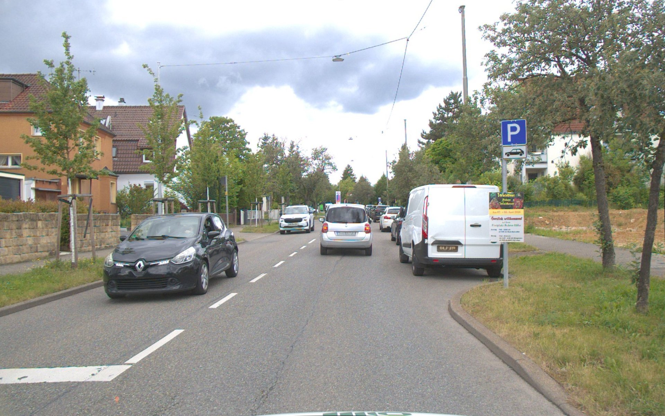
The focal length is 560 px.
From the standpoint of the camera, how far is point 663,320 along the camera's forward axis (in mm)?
6617

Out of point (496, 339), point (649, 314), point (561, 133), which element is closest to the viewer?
point (496, 339)

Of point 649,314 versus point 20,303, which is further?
point 20,303

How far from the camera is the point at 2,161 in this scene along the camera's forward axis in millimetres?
33144

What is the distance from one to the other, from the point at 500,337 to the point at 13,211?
15.5 meters

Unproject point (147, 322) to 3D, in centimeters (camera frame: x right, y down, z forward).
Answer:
(-262, 154, 766)

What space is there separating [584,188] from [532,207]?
550 centimetres

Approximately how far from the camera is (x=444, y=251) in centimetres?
1186

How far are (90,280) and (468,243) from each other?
8101 millimetres

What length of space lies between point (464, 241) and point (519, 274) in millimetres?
1453

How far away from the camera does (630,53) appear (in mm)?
6617

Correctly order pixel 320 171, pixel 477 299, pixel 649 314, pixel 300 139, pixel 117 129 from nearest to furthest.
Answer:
1. pixel 649 314
2. pixel 477 299
3. pixel 117 129
4. pixel 300 139
5. pixel 320 171

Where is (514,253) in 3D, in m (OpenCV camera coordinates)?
(5.32, 1.39, 16.83)

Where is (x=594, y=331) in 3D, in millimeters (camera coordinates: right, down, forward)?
(2871, 1352, 6256)

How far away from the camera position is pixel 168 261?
9.52 meters

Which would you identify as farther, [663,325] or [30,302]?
[30,302]

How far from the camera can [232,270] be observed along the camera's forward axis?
1255 cm

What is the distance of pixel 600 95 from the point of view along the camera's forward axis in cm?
678

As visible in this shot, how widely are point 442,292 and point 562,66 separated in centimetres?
529

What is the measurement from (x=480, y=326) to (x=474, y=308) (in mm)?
1117

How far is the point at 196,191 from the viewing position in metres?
39.5

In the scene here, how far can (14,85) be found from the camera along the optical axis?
3395 cm

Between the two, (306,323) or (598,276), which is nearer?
(306,323)
